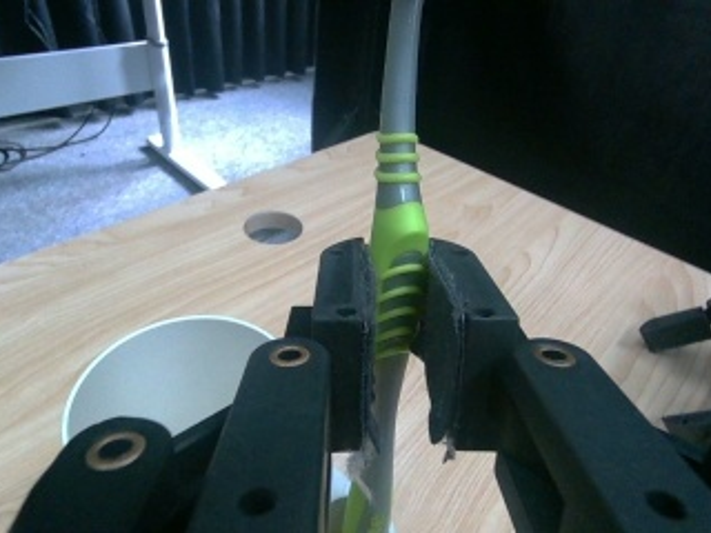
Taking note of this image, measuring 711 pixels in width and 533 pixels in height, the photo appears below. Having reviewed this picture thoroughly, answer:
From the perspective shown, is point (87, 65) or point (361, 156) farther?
point (87, 65)

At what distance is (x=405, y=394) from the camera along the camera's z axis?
0.944 ft

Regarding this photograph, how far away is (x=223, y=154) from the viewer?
67.69 inches

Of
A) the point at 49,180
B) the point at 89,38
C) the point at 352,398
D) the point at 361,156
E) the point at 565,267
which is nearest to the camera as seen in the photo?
the point at 352,398

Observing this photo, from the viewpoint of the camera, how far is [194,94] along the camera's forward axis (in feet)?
7.065

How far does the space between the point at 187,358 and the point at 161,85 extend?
1.511 metres

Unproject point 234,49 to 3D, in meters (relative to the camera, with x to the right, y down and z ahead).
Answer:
(-0.550, -0.984, 2.165)

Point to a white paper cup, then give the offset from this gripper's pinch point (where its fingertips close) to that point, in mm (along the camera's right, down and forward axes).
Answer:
(161, 371), offset (-86, 36, 77)

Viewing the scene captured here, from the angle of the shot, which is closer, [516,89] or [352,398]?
[352,398]

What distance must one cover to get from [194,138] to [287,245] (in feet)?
5.198

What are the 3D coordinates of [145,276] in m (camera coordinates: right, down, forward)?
(-0.151, 0.007, 0.343)

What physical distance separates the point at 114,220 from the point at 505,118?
1078mm

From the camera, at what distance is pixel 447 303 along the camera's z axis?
0.084 m

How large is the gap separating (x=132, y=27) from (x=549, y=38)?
4.774 ft

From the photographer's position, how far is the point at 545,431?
6.2cm

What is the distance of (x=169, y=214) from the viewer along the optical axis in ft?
1.343

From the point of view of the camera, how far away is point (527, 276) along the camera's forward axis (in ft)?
1.284

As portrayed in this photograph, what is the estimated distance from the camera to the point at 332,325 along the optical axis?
0.077 meters
